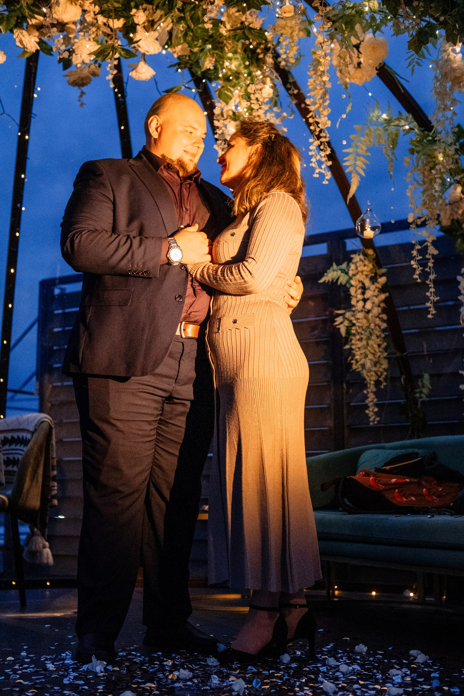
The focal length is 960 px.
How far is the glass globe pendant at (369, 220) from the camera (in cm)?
345.0
